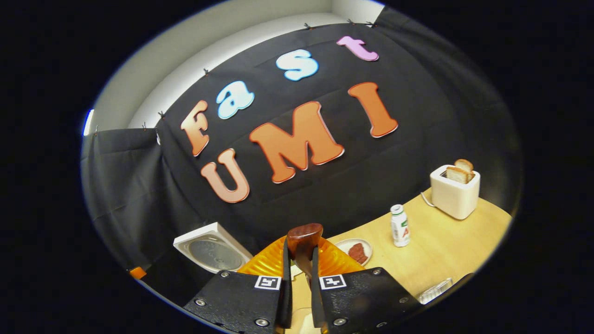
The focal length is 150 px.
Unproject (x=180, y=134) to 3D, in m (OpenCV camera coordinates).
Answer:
(-0.828, -0.283, 0.779)

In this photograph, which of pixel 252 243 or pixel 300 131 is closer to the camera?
pixel 300 131

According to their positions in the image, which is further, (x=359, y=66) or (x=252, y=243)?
(x=252, y=243)

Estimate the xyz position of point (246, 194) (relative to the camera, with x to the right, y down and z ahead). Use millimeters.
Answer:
(-288, 149, 782)

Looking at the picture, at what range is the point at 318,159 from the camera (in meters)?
0.671

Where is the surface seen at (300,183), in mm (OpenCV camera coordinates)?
(10, 69, 712)

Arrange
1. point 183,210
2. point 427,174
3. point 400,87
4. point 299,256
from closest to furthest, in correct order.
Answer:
point 299,256 → point 400,87 → point 427,174 → point 183,210

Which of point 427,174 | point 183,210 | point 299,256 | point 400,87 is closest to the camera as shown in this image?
point 299,256

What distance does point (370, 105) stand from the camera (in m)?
0.581

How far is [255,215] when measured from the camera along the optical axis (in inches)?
31.99

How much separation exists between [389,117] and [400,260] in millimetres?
681

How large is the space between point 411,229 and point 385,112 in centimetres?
59.4

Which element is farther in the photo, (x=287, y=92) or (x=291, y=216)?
(x=291, y=216)

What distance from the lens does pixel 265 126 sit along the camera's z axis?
2.201ft

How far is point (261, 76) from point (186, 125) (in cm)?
61.3

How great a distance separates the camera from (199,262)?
0.343 m

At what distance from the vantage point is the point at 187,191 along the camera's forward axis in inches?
33.38

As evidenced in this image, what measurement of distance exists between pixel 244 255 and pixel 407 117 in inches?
37.12

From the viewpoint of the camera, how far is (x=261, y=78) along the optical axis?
0.630 metres

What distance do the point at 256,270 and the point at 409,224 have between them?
626 mm

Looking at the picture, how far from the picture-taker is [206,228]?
33.1 cm

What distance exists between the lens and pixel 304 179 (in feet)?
2.315

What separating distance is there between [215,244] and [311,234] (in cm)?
39.7
